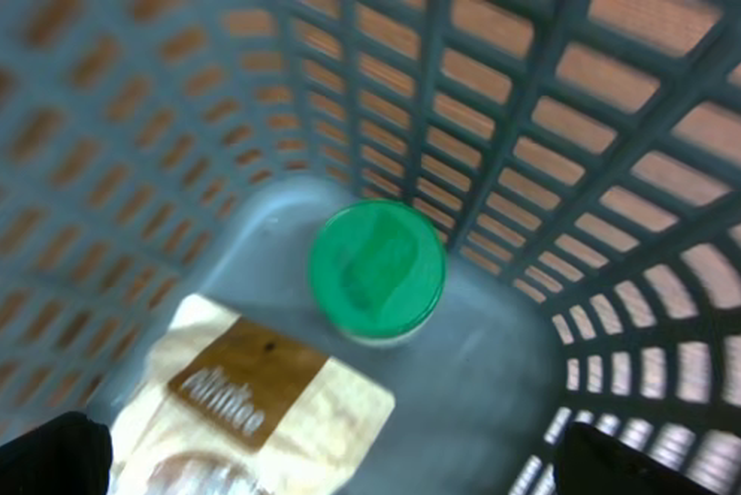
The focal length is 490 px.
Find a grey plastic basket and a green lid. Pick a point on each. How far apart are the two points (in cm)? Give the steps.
Grey plastic basket: pixel (111, 150), depth ≈ 21.2 cm
Green lid: pixel (377, 263), depth ≈ 22.0 cm
Difference across the image ≈ 12.7 cm
Depth difference = 22.0 - 21.2 = 0.8 cm
Straight-line distance = √(difference across the image² + depth difference²) = √(12.7² + 0.8²) = 12.7 cm
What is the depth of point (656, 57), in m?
0.125
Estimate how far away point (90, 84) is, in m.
0.186
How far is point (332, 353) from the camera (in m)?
0.303
